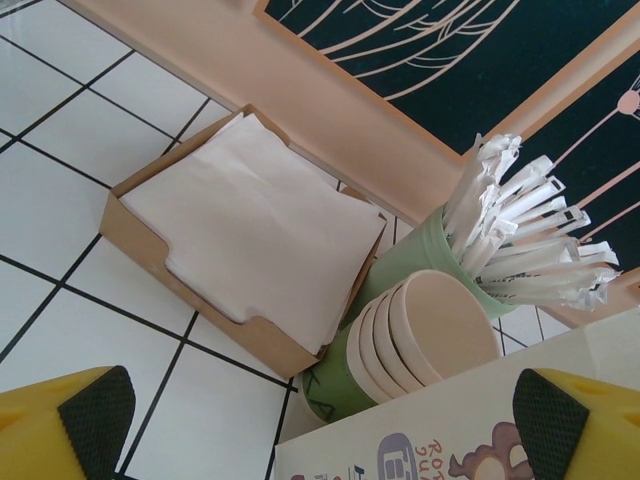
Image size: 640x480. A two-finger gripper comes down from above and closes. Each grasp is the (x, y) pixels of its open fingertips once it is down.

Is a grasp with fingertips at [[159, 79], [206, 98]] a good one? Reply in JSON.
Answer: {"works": false, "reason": "misses"}

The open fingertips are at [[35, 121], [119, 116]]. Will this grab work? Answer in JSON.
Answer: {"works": false, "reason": "misses"}

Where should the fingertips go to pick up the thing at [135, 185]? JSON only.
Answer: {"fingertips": [[100, 171], [171, 207]]}

